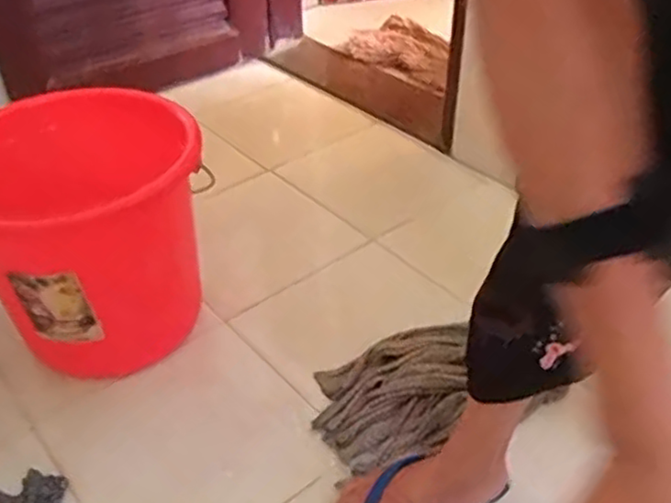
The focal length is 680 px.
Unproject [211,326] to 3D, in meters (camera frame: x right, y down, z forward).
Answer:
(-0.185, 0.112, 1.000)

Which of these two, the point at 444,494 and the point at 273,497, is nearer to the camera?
the point at 444,494

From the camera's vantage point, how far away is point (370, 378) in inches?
34.55

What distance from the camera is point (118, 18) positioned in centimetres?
144.6

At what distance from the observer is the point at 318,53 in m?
1.776

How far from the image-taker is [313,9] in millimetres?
1999

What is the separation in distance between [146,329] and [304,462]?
11.29 inches

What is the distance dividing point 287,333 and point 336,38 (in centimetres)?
128.7

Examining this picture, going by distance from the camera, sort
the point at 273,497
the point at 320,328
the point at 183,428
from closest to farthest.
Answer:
1. the point at 273,497
2. the point at 183,428
3. the point at 320,328

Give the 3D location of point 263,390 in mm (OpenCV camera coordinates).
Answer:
(-99, 192, 922)

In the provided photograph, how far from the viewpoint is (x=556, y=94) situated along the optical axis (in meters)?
0.278

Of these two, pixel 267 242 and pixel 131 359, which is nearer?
pixel 131 359

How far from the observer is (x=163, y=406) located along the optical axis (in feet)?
2.927

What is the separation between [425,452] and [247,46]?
47.46 inches

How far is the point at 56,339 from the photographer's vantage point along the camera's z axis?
2.724 feet

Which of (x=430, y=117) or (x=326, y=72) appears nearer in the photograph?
(x=430, y=117)

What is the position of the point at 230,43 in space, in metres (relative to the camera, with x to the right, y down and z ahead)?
(-0.253, -0.496, 1.659)

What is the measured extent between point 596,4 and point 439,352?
0.647 metres

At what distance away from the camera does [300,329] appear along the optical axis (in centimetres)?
100.5

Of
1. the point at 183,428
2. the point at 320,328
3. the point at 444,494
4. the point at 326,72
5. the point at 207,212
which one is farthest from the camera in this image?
the point at 326,72

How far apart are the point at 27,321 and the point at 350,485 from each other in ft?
1.398

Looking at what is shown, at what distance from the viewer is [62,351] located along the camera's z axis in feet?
2.759

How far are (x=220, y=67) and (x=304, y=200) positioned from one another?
0.488 m
